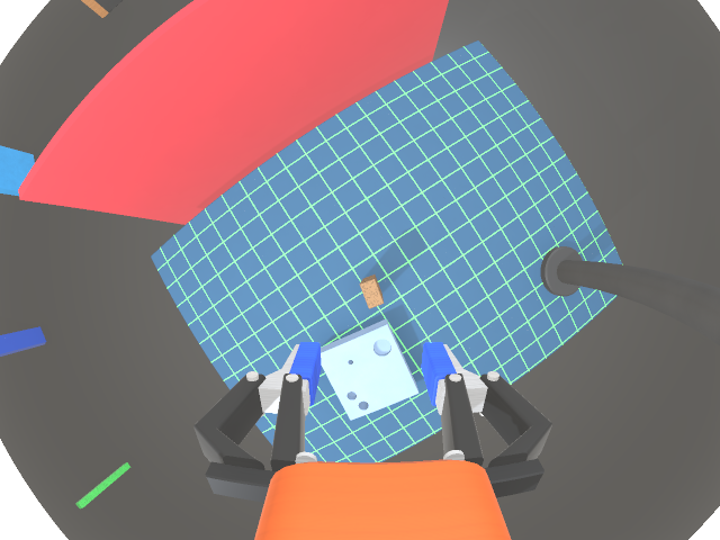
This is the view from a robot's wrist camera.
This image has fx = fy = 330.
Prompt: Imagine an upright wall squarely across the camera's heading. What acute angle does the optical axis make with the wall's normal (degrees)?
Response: 86

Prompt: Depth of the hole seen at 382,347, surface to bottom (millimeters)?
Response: 10

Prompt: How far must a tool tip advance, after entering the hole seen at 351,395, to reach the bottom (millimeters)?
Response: 15

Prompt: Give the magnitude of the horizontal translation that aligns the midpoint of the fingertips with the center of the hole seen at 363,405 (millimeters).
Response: 197

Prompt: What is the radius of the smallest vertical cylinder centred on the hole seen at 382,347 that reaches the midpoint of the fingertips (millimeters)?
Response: 96

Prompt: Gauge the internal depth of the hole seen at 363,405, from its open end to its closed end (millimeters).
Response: 31

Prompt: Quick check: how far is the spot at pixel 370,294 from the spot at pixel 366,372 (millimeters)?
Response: 152

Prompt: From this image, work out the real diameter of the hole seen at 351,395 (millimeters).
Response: 16

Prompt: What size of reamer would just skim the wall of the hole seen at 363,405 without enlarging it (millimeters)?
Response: 17

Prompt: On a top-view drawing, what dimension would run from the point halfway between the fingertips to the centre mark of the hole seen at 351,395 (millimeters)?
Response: 182

